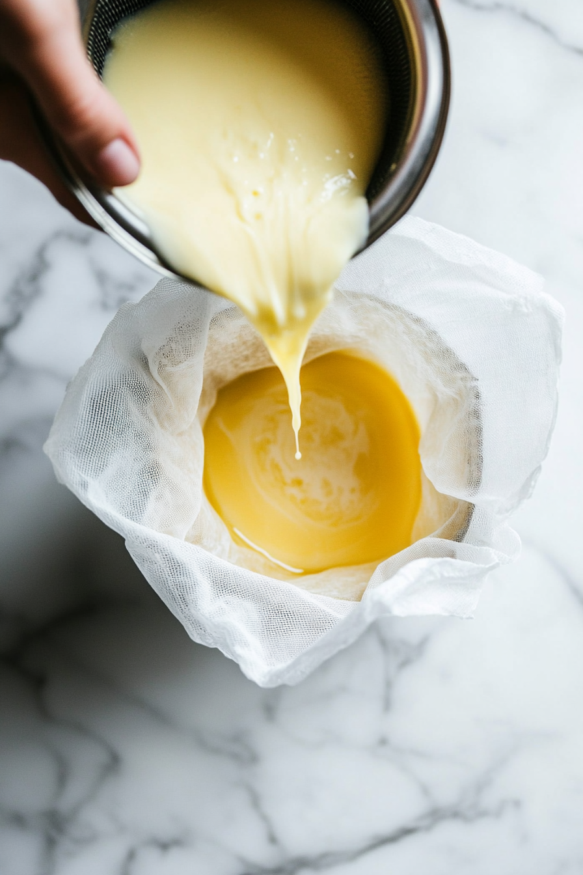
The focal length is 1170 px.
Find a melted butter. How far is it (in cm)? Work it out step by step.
Position in the image: (330, 472)
Endpoints: (205, 439), (419, 489)
Span in the image = sqrt((419 - 205)^2 + (489 - 439)^2) = 220 px
True span ≈ 9.7 cm
Distance from the camera = focal length * true span / span in the image = 1170 * 9.7 / 220 = 51.6 cm
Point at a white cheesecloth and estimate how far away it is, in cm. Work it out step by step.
Position in the image: (444, 378)
Endpoints: (101, 518), (559, 353)
Span in the image = sqrt((559 - 101)^2 + (518 - 353)^2) = 487 px
True span ≈ 18.6 cm
Distance from the camera = focal length * true span / span in the image = 1170 * 18.6 / 487 = 44.7 cm
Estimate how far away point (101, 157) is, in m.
0.357
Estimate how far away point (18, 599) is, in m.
0.484
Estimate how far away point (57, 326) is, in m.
0.497
